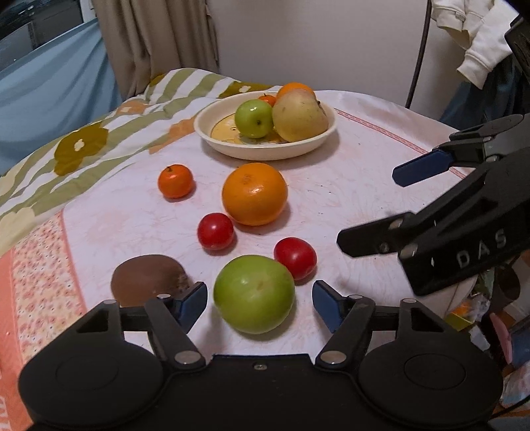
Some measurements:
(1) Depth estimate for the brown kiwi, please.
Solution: ~155 millimetres
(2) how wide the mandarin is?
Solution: ~39 millimetres
